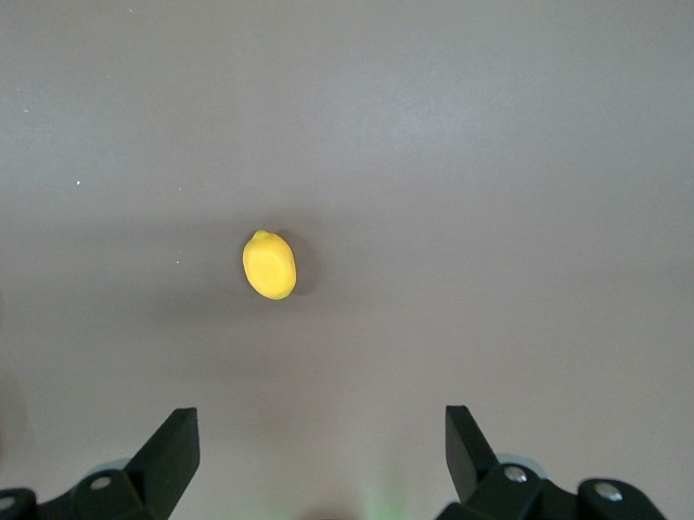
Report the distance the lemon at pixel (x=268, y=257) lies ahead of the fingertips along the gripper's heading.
That'd be 35.7 cm.
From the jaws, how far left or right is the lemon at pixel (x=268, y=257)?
For the lemon at pixel (x=268, y=257): 8.5 cm to the left.
